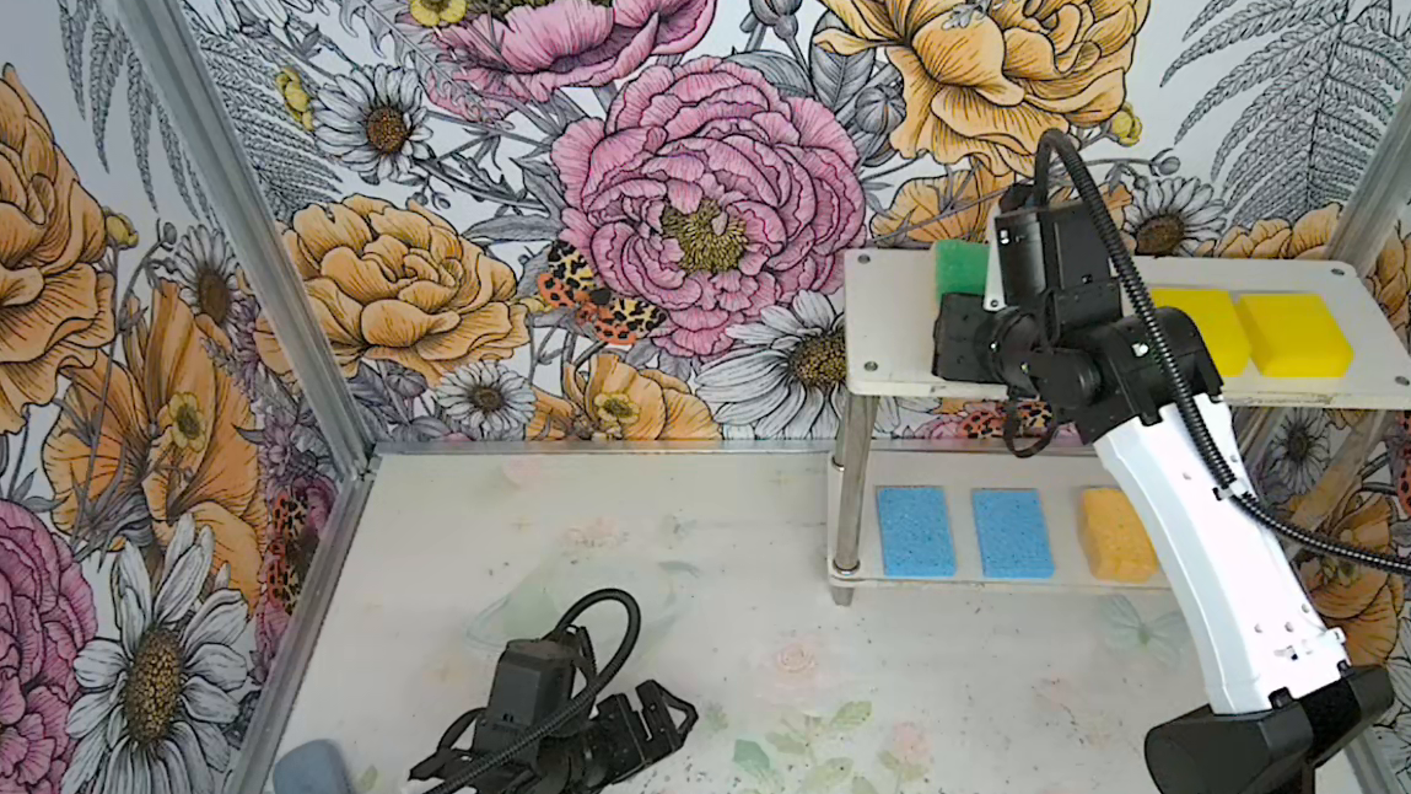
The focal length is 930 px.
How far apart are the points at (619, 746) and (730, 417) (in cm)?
58.3
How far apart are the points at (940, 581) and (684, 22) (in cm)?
62.0
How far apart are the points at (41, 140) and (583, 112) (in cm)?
45.8
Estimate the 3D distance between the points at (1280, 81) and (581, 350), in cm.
81.6
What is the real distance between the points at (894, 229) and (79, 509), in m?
0.828
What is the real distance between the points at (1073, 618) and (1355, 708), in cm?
55.5
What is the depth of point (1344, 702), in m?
0.516
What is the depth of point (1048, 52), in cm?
91.0
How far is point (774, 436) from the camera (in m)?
1.285
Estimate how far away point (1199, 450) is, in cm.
53.7
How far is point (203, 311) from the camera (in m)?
0.954
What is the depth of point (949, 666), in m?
1.032
